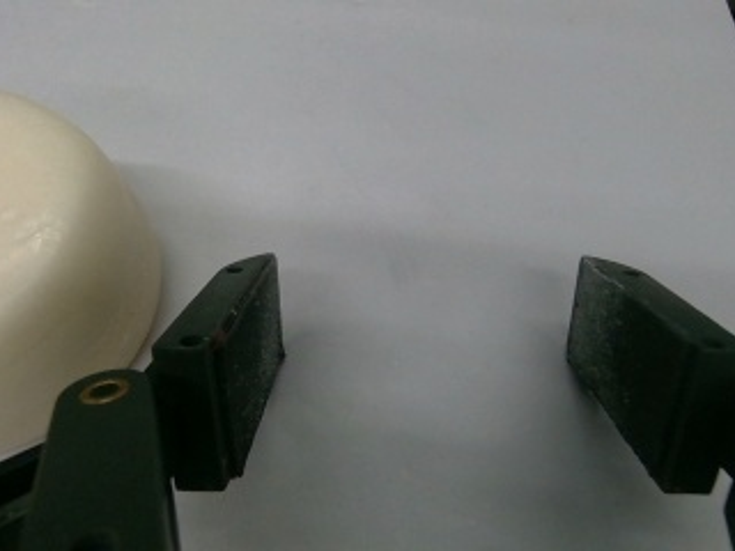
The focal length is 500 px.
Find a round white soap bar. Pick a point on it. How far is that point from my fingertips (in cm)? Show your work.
Where the fingertips would meet: pixel (424, 304), depth ≈ 11.2 cm
Round white soap bar: pixel (28, 251), depth ≈ 7.4 cm
Forward = object depth − fingertip depth = 7.4 − 11.2 = -3.8 cm
Right of the fingertips ≈ -6.2 cm
Down from the fingertips ≈ -1.0 cm
Total distance = √(forward² + right² + down²) = √((-3.8)² + (-6.2)² + (-1.0)²) = 7.3 cm
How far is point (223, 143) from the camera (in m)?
0.134
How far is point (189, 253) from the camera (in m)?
0.118
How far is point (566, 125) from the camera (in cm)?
14.1
